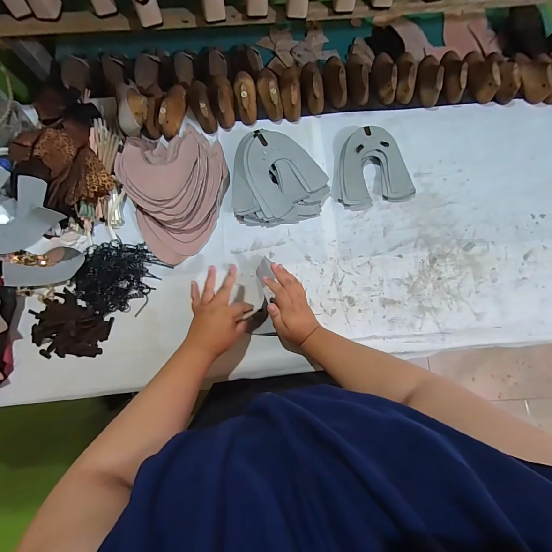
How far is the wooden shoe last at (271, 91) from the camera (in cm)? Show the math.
Opposite edges: (264, 68), (274, 122)
Physical span: about 12.9 cm
Span in pixels = sqrt((274 - 264)^2 + (122 - 68)^2) = 55 px
Focal length: about 290 px
Distance = focal length * physical span / span in pixels = 290 * 12.9 / 55 = 68.0 cm
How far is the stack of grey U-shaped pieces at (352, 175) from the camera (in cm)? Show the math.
Opposite edges: (366, 125), (366, 207)
Physical span: about 18.6 cm
Span in pixels = 207 - 125 = 82 px
Distance = focal length * physical span / span in pixels = 290 * 18.6 / 82 = 65.8 cm
